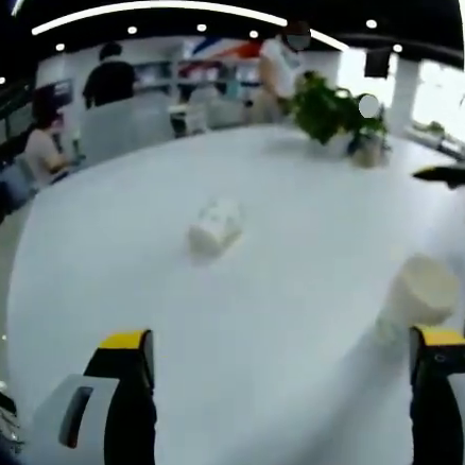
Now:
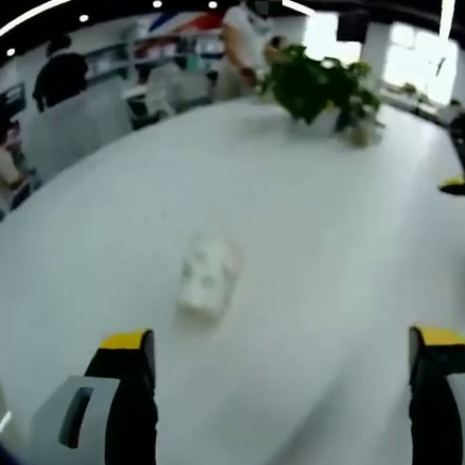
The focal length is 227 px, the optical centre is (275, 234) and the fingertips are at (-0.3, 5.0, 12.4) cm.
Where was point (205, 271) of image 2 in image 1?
[215, 212]
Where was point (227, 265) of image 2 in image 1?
[232, 217]
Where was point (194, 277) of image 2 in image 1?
[205, 216]
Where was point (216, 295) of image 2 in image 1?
[220, 230]
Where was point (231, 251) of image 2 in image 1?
[239, 210]
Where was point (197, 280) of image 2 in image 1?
[209, 218]
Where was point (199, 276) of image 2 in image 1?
[209, 214]
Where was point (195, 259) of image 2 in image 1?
[208, 205]
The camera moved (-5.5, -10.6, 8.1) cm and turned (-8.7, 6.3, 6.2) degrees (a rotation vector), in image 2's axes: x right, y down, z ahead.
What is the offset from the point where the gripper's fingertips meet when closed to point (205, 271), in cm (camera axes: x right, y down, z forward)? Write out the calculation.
Match in image 1: (215, 212)
Lens distortion: small
Without the rotation = (215, 212) rotated by (8.7, -6.3, -6.2) degrees = (181, 183)
Disparity in y = 183 - 271 = -88 px
Pixels from centre = 183 - 234 = -51 px
Depth = (focal length · move down - pixels from centre · move ahead) / disparity = (227 · (-10.6) - (-51) · 8.1) / (-88) = (-2406.2 - (-413.1)) / (-88) = -1993.1 / (-88) = 22.6 cm
Right of the camera ≈ -7.4 cm
Down from the camera ≈ 3.8 cm
Offset = (right, down, depth) - fingertips = (-7.4, 3.8, 22.6) - (-0.3, 5.0, 12.4) = (-7.1, -1.2, 10.2) cm
Would closing now pinch that exact spot? no
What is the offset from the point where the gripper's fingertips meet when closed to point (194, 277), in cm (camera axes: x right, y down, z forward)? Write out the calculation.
Match in image 1: (205, 216)
Lens distortion: small
Without the rotation = (205, 216) rotated by (8.7, -6.3, -6.2) degrees = (171, 189)
Disparity in y = 189 - 277 = -88 px
Pixels from centre = 189 - 234 = -45 px
Depth = (focal length · move down - pixels from centre · move ahead) / disparity = (227 · (-10.6) - (-45) · 8.1) / (-88) = (-2406.2 - (-364.5)) / (-88) = -2041.7 / (-88) = 23.2 cm
Right of the camera ≈ -8.8 cm
Down from the camera ≈ 4.7 cm
Offset = (right, down, depth) - fingertips = (-8.8, 4.7, 23.2) - (-0.3, 5.0, 12.4) = (-8.5, -0.3, 10.8) cm
Would closing now pinch that exact spot? no
